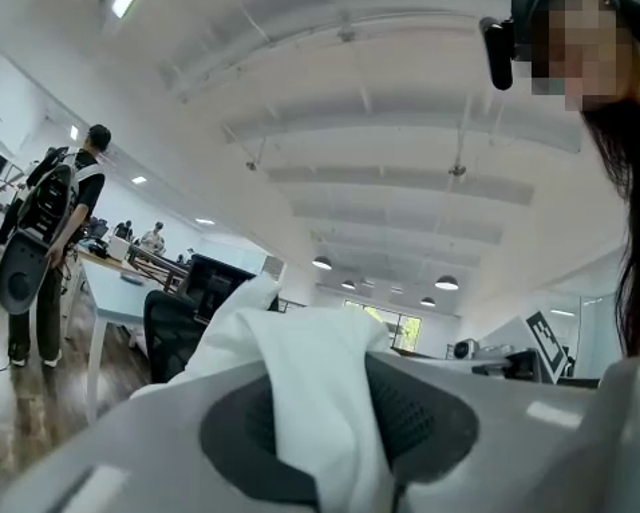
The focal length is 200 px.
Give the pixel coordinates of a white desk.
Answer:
(117, 296)

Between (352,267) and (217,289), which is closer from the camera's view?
(217,289)

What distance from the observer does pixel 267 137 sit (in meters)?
3.218

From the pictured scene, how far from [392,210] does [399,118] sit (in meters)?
2.468

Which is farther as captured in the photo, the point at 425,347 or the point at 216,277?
the point at 425,347

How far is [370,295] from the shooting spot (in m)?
6.767

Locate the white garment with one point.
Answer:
(327,425)

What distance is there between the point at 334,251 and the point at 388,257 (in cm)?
183.5

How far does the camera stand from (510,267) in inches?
133.83

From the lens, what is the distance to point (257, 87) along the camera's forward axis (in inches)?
90.10

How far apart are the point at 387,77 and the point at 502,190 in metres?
2.697

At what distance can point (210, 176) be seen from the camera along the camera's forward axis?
12.262 ft

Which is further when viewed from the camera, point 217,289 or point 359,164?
point 359,164

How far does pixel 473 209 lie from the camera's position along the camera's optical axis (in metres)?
3.345

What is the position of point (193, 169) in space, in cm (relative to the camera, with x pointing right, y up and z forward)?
(-244.6, 165.4, 337.8)

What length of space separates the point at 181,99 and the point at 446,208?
17.250 feet

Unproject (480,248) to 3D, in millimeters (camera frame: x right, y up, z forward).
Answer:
(4079, 188, 4318)

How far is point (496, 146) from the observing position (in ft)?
6.400

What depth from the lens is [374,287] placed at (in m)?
6.804
